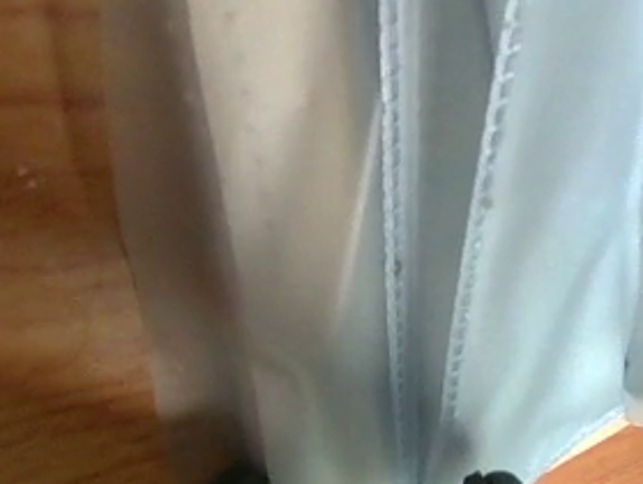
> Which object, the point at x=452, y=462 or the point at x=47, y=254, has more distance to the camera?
the point at x=452, y=462
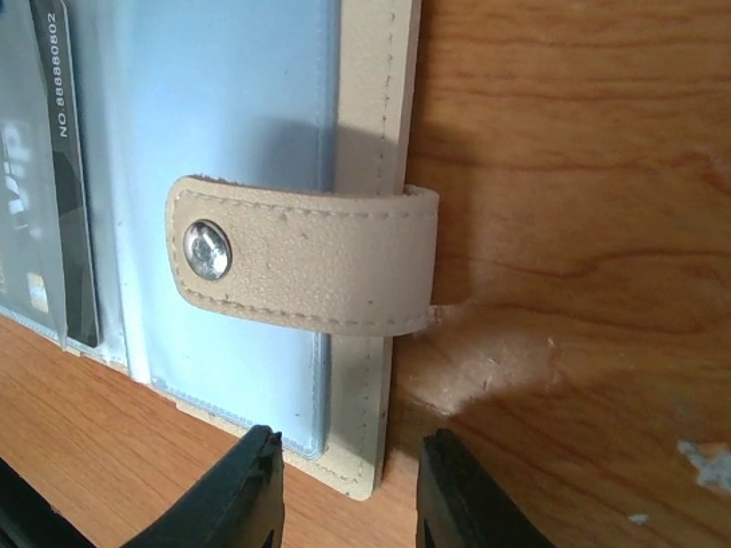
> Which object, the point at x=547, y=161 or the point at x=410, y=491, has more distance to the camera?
the point at x=410, y=491
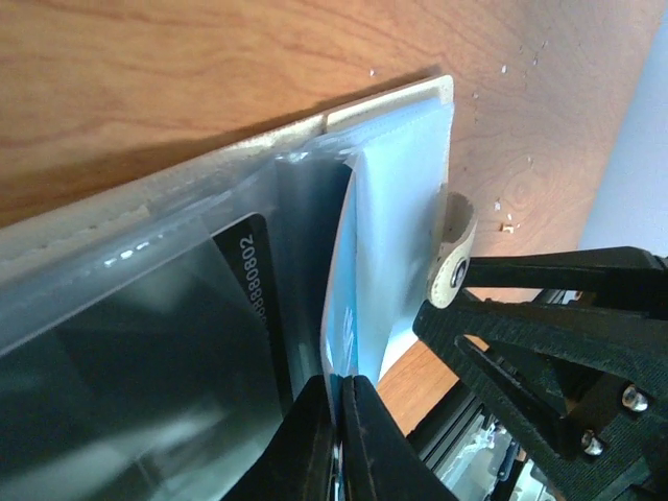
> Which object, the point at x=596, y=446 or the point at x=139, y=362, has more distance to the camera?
the point at x=596, y=446
